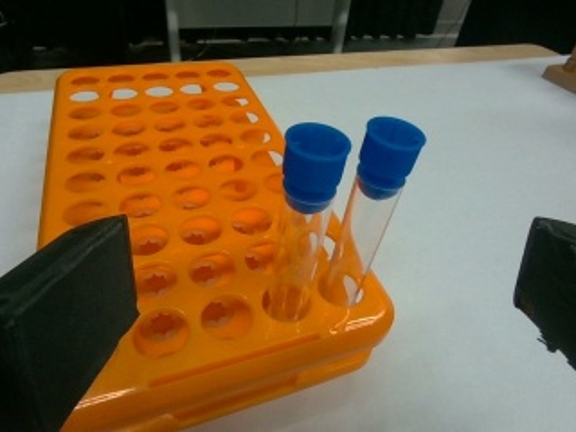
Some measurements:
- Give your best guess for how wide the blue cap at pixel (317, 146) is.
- 0.6 inches
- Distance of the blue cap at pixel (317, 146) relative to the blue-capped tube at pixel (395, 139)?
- 1.0 inches
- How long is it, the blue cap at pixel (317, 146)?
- 0.9 inches
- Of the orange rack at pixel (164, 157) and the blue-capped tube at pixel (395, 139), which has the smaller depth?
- the blue-capped tube
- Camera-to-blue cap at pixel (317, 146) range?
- 3.9 inches
